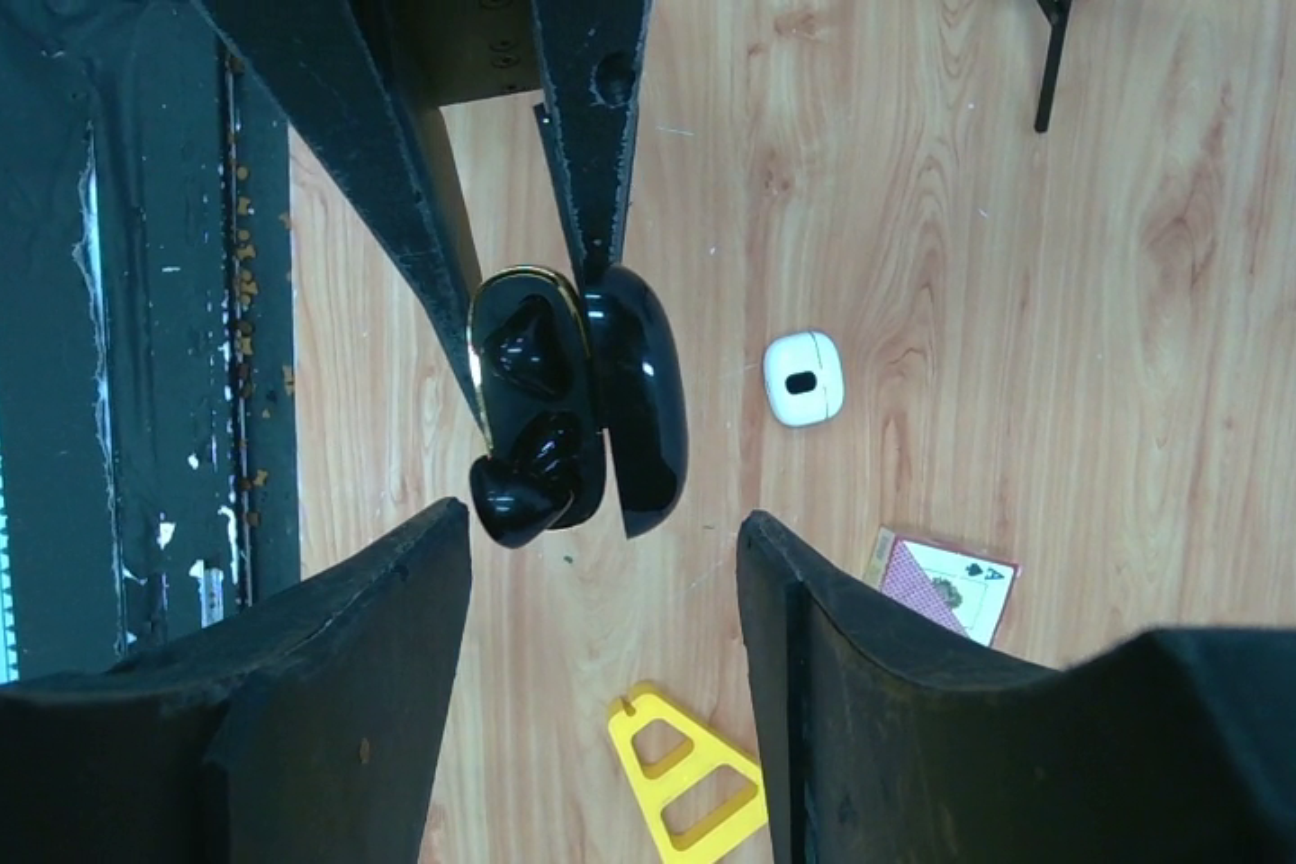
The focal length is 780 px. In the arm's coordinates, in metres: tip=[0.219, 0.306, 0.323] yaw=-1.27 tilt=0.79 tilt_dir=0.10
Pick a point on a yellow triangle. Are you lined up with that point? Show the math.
Yellow triangle: pixel (665, 778)
Where the gripper would land if lowered vertically: (597, 513)
Gap right in the picture ≈ 0.077 m
Gap up in the picture ≈ -0.237 m
Picture right, in the arm's axes = (cos(yaw), sin(yaw)) = (cos(-1.27), sin(-1.27)) = (0.296, -0.955)
Picture up, in the arm's axes = (-sin(yaw), cos(yaw)) = (0.955, 0.296)
Move = gap right × picture right + gap up × picture up = 0.077 × (0.296, -0.955) + (-0.237) × (0.955, 0.296) = (-0.204, -0.144) m
Goal = tip + move = (0.219, 0.306) + (-0.204, -0.144) = (0.015, 0.162) m
Length of the move = √((-0.204)² + (-0.144)²) = 0.250 m
Lined up (within 0.02 m)? 0.250 ≥ 0.02, so no
